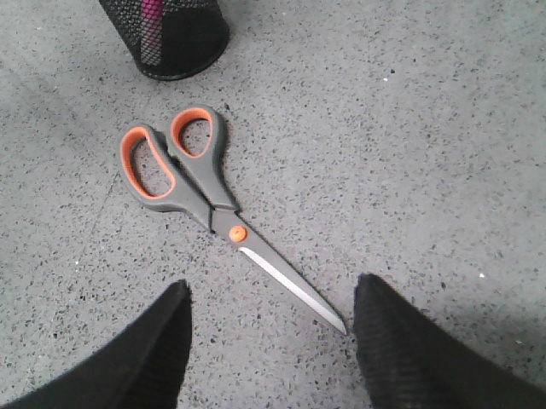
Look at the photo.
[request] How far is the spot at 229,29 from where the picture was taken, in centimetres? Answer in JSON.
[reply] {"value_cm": 34.6}
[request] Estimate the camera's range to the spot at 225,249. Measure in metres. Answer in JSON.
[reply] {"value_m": 0.248}
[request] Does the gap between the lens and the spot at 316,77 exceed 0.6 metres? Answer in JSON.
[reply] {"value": false}
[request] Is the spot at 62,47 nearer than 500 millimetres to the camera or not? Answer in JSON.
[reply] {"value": true}
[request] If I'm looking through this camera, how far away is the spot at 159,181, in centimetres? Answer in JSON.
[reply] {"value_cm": 28.4}
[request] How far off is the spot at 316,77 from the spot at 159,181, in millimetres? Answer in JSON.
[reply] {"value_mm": 133}
